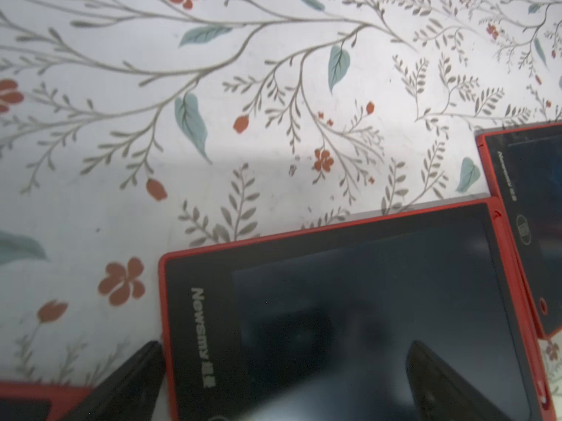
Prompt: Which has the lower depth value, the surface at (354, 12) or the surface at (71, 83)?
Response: the surface at (71, 83)

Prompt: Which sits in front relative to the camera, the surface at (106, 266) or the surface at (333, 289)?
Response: the surface at (106, 266)

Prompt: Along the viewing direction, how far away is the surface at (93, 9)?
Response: 0.111 metres

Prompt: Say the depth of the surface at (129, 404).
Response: 0.076 metres

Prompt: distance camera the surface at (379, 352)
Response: 0.125 metres

